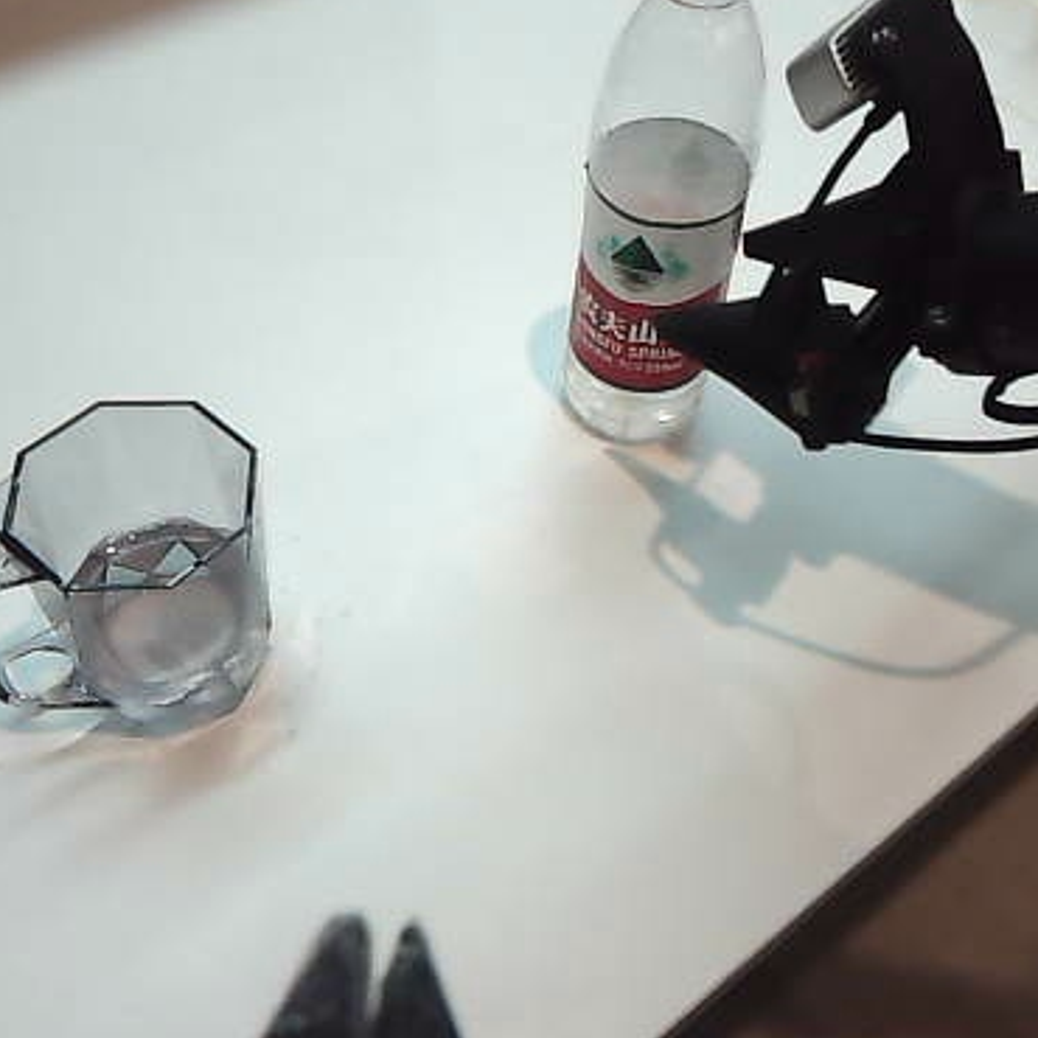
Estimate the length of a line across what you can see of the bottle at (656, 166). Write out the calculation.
Real size ≈ 5.7 cm
Opposite edges: (591, 157), (746, 179)
Size in the image = √((746 − 591)² + (179 − 157)²) = 157 px
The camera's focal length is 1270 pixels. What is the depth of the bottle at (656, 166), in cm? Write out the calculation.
Distance = focal length × real size / size in the image = 1270 × 5.7 / 157 = 46.1 cm
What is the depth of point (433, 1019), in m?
0.41
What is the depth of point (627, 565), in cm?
52.2
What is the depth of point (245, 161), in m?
0.68
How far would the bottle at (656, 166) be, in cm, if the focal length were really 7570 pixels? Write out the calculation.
Distance = focal length × real size / size in the image = 7570 × 5.7 / 157 = 274.8 cm
